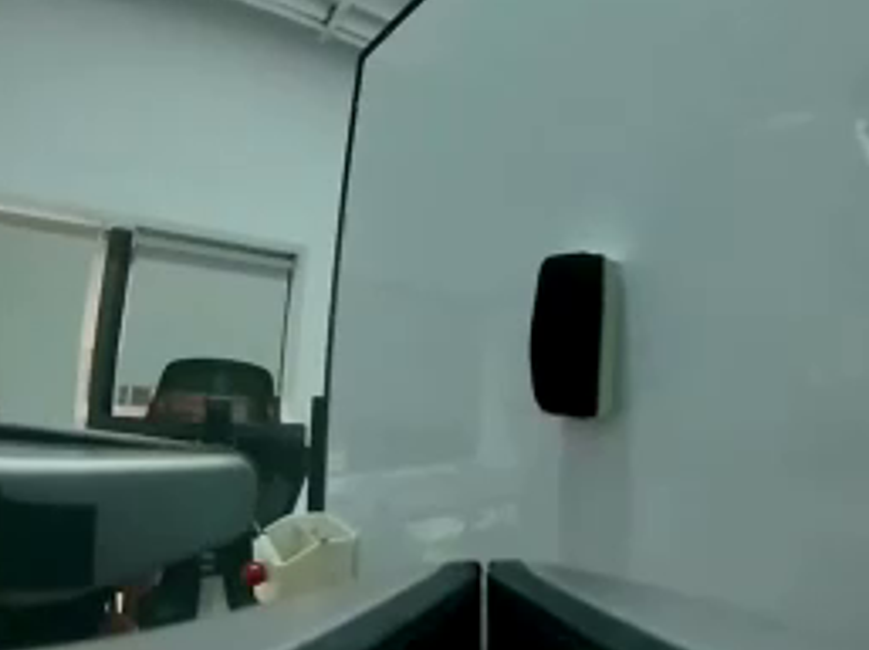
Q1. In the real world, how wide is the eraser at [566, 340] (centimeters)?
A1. Approx. 6.5 cm.

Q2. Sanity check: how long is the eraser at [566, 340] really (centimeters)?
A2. Approx. 11.1 cm.

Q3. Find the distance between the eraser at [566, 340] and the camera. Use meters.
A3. Approx. 0.349 m.

